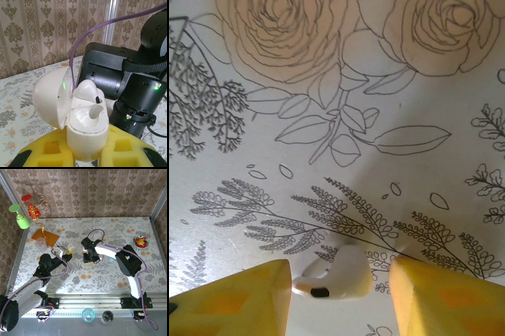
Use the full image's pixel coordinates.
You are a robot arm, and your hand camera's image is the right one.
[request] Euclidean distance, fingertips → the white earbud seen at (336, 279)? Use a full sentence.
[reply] From the end effector fingertips to the white earbud seen at (336, 279) it is 1.3 cm.
